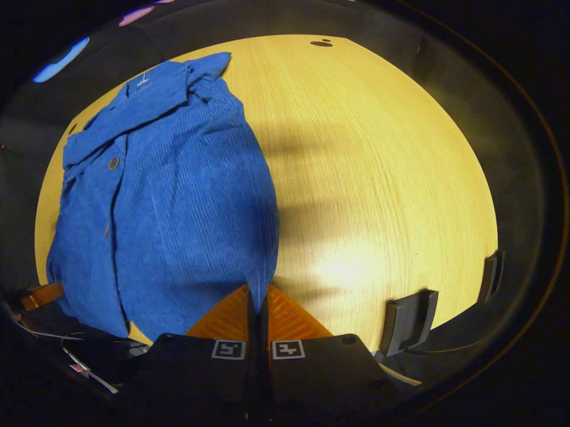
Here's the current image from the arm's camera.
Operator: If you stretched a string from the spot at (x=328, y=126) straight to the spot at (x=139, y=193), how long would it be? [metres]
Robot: 0.22
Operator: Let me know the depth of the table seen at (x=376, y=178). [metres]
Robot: 0.16
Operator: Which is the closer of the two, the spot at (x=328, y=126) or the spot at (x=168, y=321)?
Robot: spot at (x=168, y=321)
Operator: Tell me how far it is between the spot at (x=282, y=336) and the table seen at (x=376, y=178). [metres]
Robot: 0.16
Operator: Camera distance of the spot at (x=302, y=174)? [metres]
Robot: 0.17
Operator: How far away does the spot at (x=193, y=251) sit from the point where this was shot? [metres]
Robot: 0.15
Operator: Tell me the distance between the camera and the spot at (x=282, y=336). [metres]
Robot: 0.08
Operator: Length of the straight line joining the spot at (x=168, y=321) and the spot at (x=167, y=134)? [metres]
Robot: 0.24
